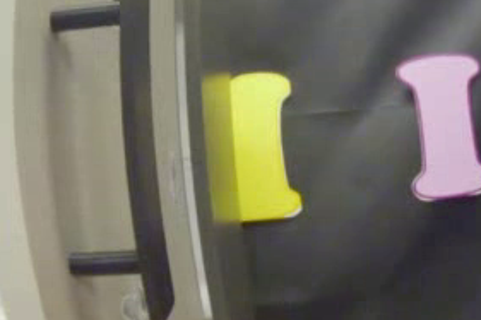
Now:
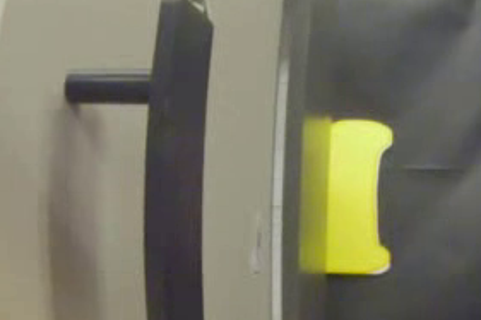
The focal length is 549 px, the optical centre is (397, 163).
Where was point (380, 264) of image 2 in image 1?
[293, 207]
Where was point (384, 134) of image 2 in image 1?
[281, 84]
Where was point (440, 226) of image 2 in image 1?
[345, 166]
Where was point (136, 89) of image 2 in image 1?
moved
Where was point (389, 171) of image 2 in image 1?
[290, 118]
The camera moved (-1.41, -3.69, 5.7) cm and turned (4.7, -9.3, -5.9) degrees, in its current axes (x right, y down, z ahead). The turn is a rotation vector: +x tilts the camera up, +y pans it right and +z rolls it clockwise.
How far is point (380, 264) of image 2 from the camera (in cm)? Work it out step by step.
Match in image 1: (293, 207)
Lens distortion: too large to triangulate
Depth ≈ 94.0 cm
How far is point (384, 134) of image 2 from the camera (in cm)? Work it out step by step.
Match in image 1: (281, 84)
Lens distortion: too large to triangulate
Depth ≈ 97.1 cm
